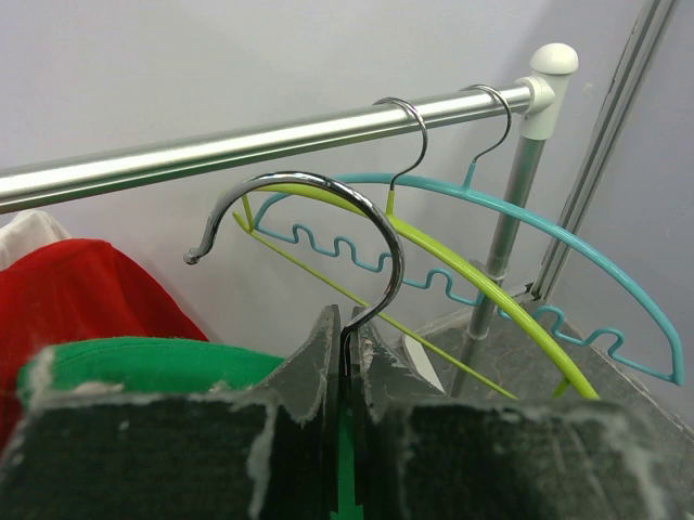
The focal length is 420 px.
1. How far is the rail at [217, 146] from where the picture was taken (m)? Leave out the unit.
0.220
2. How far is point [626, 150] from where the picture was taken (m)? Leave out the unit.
0.709
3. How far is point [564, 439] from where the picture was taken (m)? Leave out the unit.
0.031
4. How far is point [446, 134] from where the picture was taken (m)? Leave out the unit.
0.582
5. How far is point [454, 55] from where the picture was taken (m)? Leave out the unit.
0.518
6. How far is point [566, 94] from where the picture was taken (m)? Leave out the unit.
0.646
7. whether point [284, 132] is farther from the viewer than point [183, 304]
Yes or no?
No
